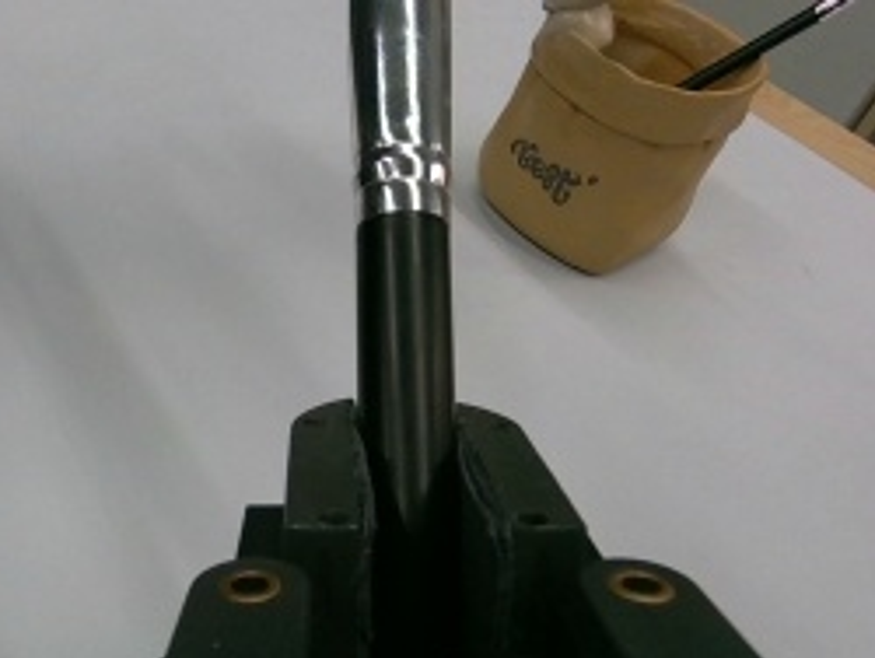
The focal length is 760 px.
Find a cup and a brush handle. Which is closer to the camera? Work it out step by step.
Cup: pixel (610, 148), depth: about 26.0 cm
Brush handle: pixel (400, 369), depth: about 8.3 cm
Comparison: 8.3 < 26.0
Answer: brush handle
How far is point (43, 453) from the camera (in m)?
0.215
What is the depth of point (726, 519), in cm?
23.2
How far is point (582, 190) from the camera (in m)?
0.274
